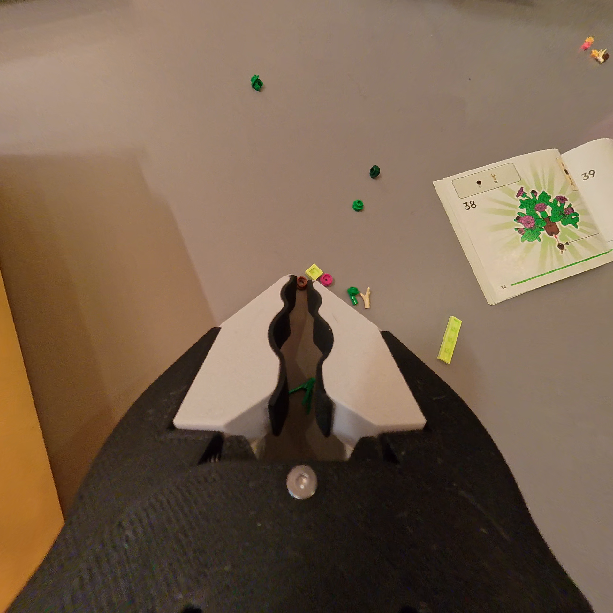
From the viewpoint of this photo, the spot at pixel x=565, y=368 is 0.187 m away.
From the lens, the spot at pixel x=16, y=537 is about 0.083 m away.
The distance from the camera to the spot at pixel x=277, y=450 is 0.132 m.
